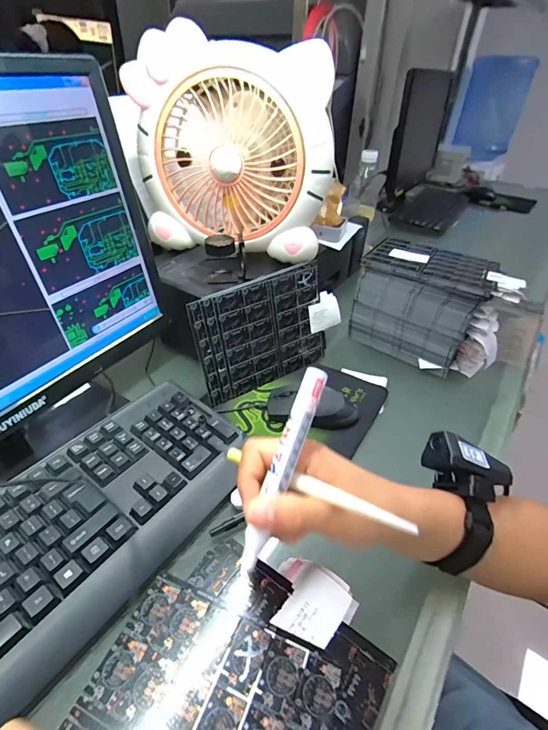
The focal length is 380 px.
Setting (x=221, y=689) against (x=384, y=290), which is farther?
(x=384, y=290)

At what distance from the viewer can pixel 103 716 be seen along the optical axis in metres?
0.221

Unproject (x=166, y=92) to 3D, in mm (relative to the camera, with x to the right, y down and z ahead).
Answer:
(-129, -329, 456)

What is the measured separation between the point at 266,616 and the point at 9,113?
0.445 m

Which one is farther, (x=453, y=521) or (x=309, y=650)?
(x=453, y=521)

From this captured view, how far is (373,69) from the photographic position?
1.517 metres

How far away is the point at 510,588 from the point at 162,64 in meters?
0.646

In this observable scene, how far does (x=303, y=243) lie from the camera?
0.528 meters

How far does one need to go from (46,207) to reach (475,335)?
555 mm

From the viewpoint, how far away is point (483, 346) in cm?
54.7

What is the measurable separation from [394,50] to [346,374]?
151.2 cm

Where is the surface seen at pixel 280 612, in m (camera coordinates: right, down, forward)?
(0.005, 0.174, 0.265)

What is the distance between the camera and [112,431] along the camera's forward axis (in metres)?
0.409

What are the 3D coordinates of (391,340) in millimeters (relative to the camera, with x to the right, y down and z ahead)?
(188, -40, 603)

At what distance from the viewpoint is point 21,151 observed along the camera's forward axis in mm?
331

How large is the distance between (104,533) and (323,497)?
21.3cm

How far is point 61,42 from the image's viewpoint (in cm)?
124.0

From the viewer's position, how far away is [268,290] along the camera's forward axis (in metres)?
0.496

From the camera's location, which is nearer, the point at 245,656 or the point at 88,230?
the point at 245,656

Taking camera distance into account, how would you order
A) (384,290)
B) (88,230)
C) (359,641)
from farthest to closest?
1. (384,290)
2. (88,230)
3. (359,641)

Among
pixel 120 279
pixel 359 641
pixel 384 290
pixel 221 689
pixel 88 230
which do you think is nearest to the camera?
pixel 221 689

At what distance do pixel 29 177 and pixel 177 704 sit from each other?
0.423 metres

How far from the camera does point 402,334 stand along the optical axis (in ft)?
1.927
